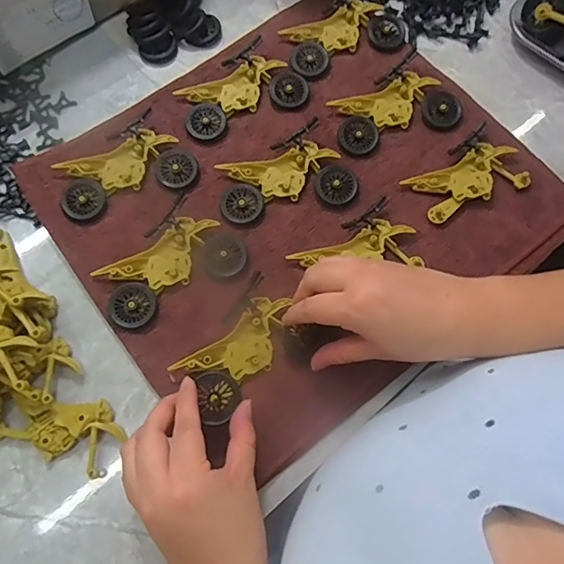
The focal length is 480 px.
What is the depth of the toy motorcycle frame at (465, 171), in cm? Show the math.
Endpoints: (429, 209), (518, 150)
True size ≈ 9.5 cm
Size in pixels = √((518 − 429)² + (209 − 150)²) = 107 px
Depth = focal length × true size ÷ size in pixels = 480 × 9.5 ÷ 107 = 42.6 cm
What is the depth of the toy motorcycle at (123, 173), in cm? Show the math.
Endpoints: (61, 205), (177, 137)
True size ≈ 11.9 cm
Size in pixels = √((177 − 61)² + (205 − 137)²) = 134 px
Depth = focal length × true size ÷ size in pixels = 480 × 11.9 ÷ 134 = 42.6 cm
